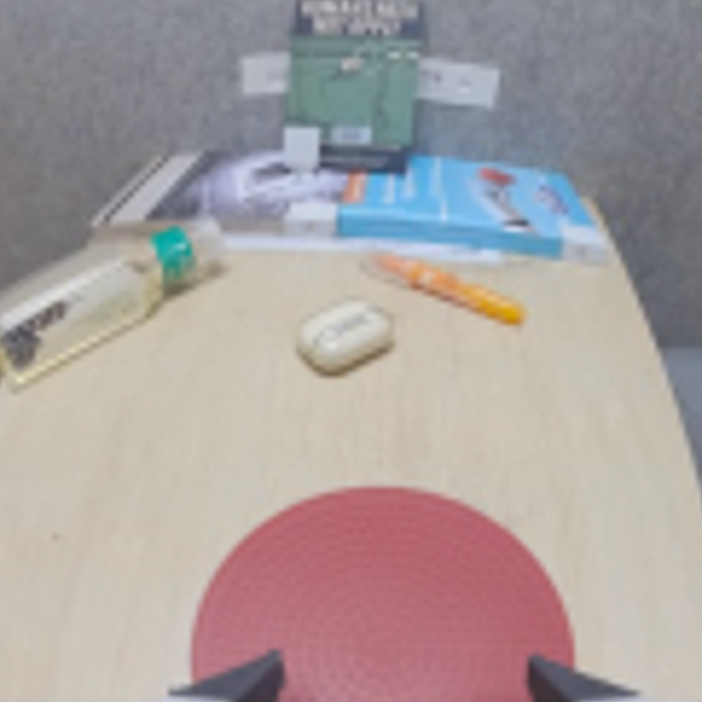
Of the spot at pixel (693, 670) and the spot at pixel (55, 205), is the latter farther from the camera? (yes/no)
yes
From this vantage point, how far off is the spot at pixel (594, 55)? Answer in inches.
17.9
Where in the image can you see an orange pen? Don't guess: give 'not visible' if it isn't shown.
(449, 292)
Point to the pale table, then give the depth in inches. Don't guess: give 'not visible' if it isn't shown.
(95, 496), 9.9 in
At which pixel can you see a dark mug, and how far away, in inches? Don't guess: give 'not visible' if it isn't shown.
not visible
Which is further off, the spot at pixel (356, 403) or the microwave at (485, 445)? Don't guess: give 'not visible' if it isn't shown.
not visible
